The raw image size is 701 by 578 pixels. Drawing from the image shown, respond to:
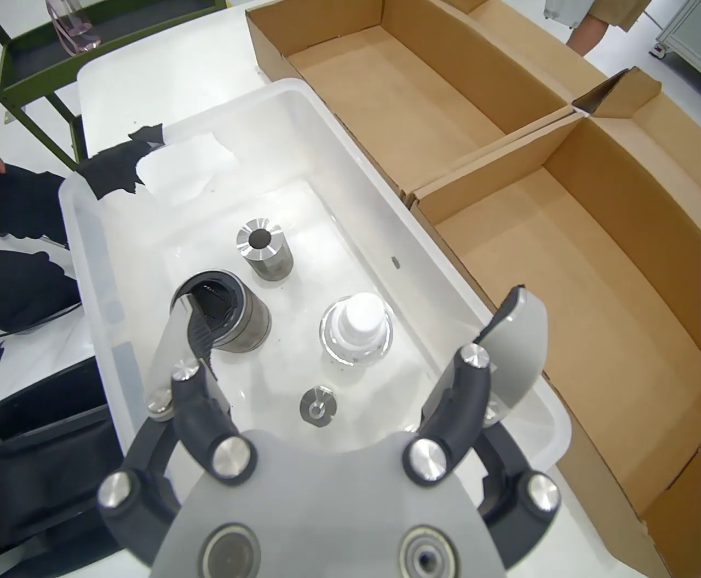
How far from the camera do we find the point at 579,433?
146mm

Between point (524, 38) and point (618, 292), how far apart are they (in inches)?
17.14

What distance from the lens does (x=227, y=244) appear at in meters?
0.260

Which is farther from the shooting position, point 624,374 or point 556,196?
point 556,196

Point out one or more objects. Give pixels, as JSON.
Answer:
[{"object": "clear bin", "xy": [335, 154]}]

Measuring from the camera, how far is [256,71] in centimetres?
35.0

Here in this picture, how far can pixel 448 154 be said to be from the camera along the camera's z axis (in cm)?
29.3

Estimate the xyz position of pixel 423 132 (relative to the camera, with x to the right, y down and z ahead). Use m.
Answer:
(0.095, -0.172, 0.305)

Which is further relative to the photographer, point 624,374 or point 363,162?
point 624,374

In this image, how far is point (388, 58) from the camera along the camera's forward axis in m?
0.353

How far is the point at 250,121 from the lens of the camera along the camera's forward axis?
20.5 centimetres

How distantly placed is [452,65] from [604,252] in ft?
0.937

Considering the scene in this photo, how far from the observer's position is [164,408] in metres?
0.077

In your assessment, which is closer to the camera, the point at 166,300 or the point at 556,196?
the point at 166,300

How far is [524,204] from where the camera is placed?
27.1cm

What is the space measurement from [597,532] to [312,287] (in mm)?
306

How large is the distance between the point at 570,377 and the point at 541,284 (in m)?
0.085

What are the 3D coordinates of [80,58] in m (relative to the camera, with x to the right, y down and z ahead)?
(-0.680, -0.566, 0.595)
